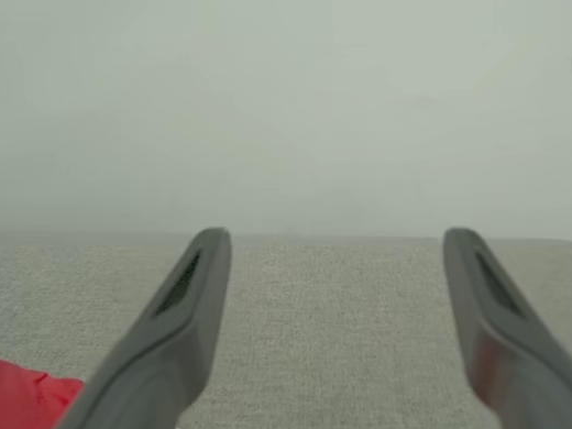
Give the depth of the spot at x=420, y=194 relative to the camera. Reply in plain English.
The spot at x=420, y=194 lies at roughly 587 millimeters from the camera.
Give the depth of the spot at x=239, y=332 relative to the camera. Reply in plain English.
The spot at x=239, y=332 lies at roughly 310 millimeters from the camera.
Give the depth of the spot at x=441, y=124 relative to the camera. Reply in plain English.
The spot at x=441, y=124 lies at roughly 552 millimeters from the camera.
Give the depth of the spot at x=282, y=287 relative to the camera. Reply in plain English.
The spot at x=282, y=287 lies at roughly 353 millimeters from the camera.
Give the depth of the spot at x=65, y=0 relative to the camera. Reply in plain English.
The spot at x=65, y=0 lies at roughly 522 millimeters from the camera.
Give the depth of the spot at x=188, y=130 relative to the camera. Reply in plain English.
The spot at x=188, y=130 lies at roughly 570 millimeters from the camera.
